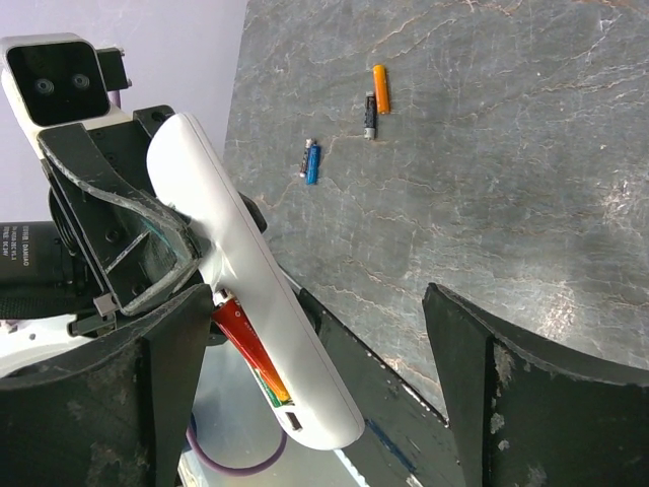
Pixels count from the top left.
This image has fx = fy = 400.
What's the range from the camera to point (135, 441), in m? Roughly 0.087 metres from the viewpoint.
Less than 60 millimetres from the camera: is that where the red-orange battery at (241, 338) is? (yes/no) No
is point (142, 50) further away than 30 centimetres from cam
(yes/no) Yes
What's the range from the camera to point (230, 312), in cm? I'd say 14.8 centimetres.
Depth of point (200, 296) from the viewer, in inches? Somewhere near 5.3 inches.
